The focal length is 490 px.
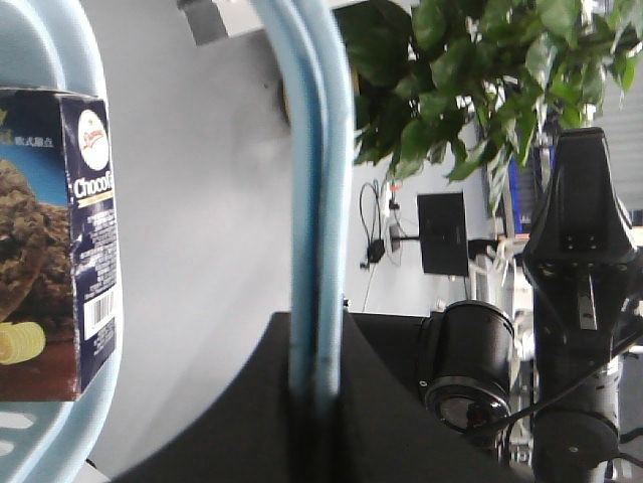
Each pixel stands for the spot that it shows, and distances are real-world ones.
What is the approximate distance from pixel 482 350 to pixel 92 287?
0.997ft

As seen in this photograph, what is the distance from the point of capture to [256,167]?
1.726 meters

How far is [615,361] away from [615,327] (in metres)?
0.038

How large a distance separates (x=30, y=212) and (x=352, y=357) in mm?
161

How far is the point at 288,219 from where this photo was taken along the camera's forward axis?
188.9 cm

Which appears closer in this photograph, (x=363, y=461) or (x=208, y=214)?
(x=363, y=461)

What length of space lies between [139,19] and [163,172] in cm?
40.3

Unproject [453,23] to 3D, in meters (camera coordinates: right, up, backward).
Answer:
(0.434, 0.596, -1.486)

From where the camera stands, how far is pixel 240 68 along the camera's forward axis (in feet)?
5.528

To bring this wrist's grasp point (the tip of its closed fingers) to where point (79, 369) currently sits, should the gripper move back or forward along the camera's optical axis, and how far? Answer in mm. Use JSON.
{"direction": "forward", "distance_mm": 90}

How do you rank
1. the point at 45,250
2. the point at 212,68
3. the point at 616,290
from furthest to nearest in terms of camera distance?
the point at 212,68 > the point at 616,290 > the point at 45,250

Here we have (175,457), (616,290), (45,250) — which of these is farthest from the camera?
(616,290)

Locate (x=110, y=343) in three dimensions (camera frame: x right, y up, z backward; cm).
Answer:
(-9.5, -5.8, -23.8)

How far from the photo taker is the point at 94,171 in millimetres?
219

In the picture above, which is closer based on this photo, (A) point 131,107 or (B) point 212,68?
(A) point 131,107

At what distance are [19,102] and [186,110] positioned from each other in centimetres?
129.1

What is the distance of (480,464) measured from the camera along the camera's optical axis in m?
0.068

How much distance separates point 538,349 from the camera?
344 millimetres

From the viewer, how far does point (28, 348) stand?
0.205m

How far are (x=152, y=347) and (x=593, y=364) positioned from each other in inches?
44.14

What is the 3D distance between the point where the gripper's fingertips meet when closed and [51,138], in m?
0.145

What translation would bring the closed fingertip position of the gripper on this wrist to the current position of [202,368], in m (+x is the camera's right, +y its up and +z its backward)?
(-0.306, -0.389, -1.298)

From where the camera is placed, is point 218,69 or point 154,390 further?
point 218,69

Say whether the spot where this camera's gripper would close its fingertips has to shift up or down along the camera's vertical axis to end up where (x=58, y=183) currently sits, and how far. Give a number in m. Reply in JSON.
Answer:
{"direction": "up", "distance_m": 0.046}

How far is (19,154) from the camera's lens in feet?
0.648

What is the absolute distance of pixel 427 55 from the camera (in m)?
1.547

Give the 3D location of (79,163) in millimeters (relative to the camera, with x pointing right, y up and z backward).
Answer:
(-97, 25, -209)
